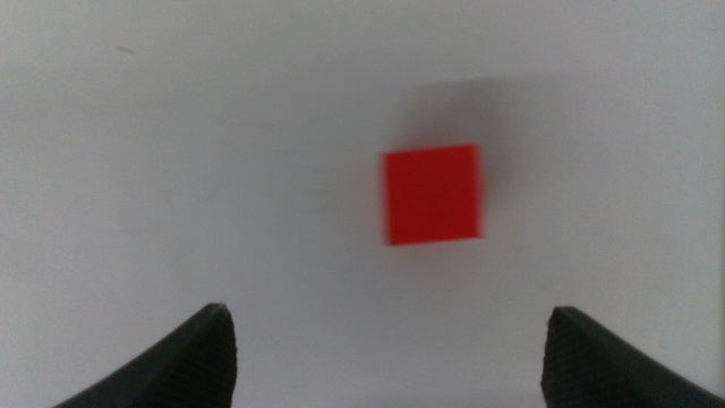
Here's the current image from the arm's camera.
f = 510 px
**Question:** 3.7cm: is the red cube wider than that? Return a boolean.
**Answer:** True

**Question:** Give me the depth of the red cube.
**Answer:** ~25.1cm

